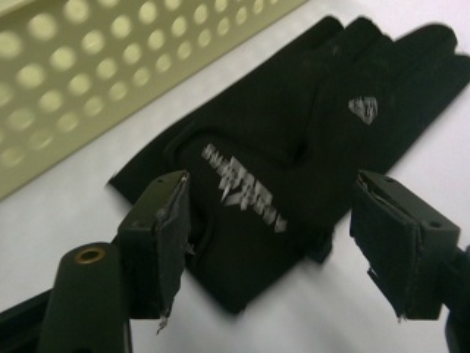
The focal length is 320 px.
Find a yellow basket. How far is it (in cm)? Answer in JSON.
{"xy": [52, 66], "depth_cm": 13.8}
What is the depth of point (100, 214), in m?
0.159
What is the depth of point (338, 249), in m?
0.143
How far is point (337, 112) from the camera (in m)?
0.161
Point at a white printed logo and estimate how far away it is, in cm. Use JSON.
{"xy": [253, 194], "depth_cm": 14.0}
